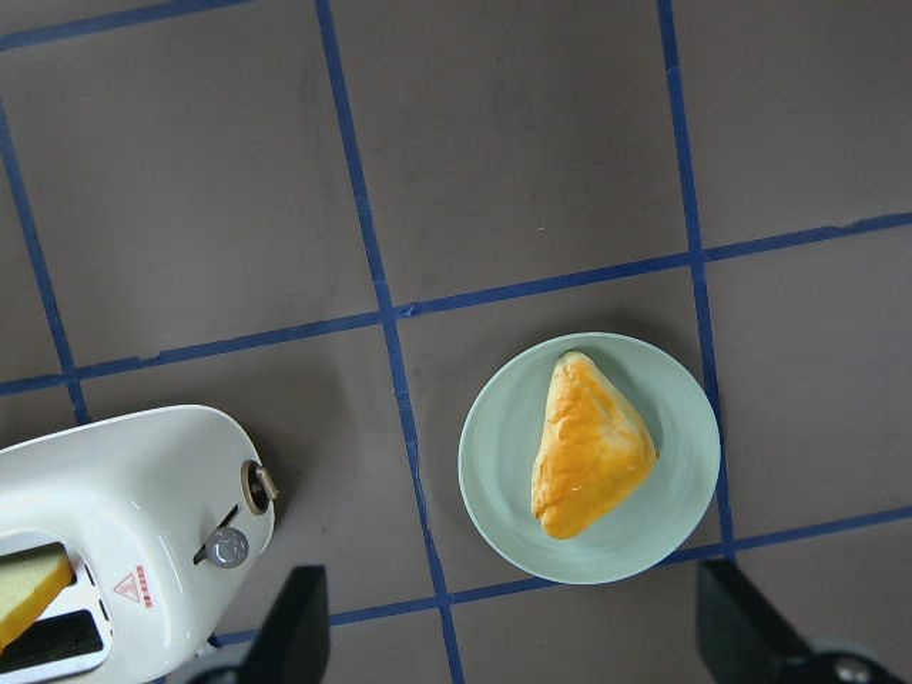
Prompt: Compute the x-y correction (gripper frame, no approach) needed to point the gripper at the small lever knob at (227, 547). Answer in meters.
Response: The alignment correction needed for the small lever knob at (227, 547) in the gripper's frame is 0.146 m to the left and 0.085 m down.

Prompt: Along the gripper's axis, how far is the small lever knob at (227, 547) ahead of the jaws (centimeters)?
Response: Around 21.2 cm forward.

